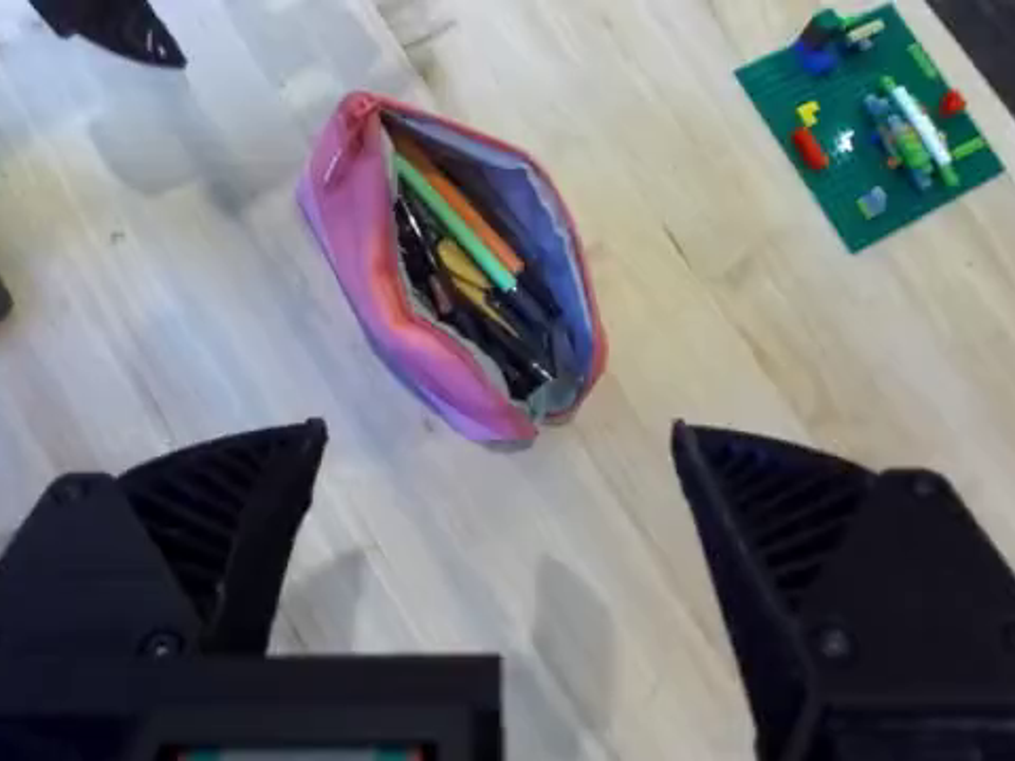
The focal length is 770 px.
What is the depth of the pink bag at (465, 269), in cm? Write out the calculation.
True size ≈ 20.2 cm
Endpoints: (374, 96), (545, 422)
Size in pixels = sqrt((545 - 374)^2 + (422 - 96)^2) = 368 px
Distance from the camera = focal length * true size / size in pixels = 770 * 20.2 / 368 = 42.3 cm
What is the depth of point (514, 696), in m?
0.440
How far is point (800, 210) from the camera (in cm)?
55.4
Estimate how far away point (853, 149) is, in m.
0.570
